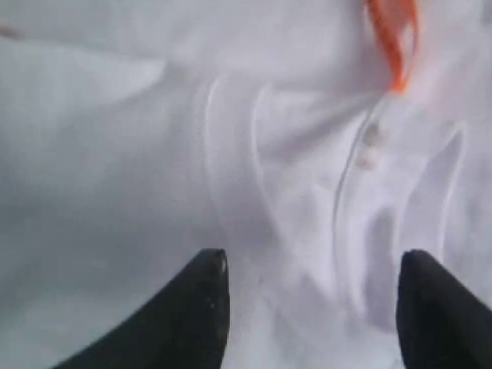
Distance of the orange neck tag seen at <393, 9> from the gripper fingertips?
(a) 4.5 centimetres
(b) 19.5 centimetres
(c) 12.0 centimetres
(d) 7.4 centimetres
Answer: (c)
